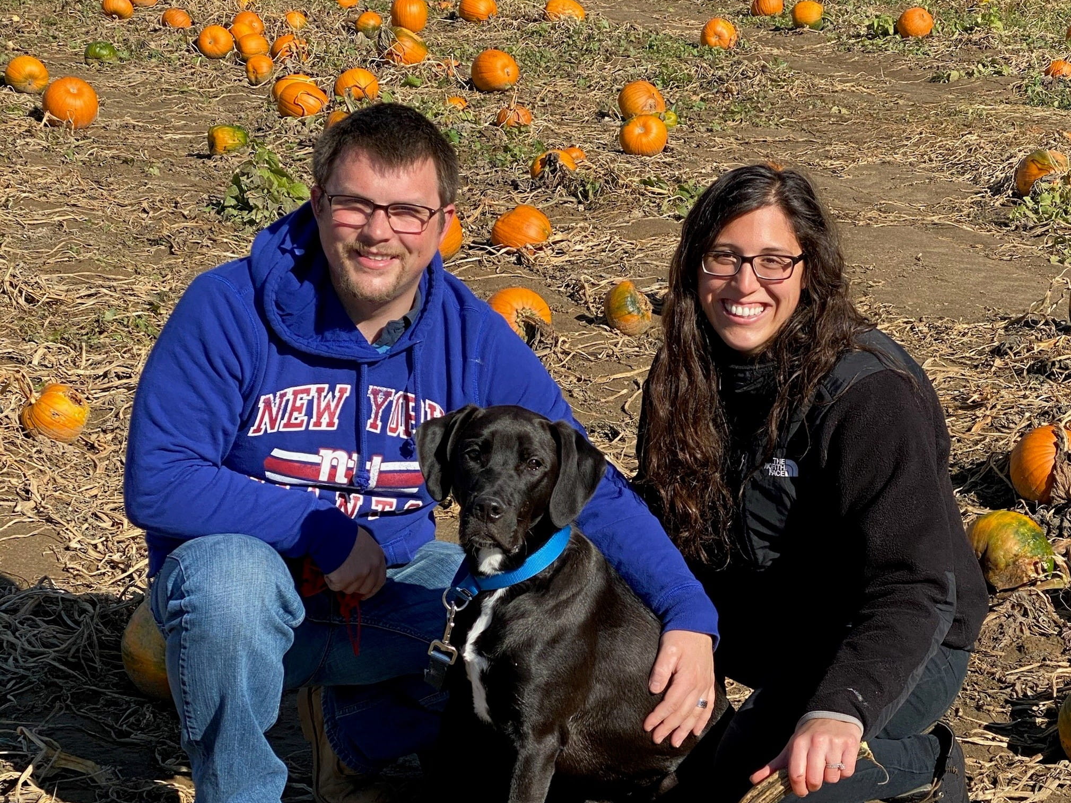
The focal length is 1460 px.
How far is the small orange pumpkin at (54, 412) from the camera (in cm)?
635.2
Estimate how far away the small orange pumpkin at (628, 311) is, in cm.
771.5
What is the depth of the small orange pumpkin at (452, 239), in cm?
821.1
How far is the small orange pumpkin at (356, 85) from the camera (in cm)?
1069.5
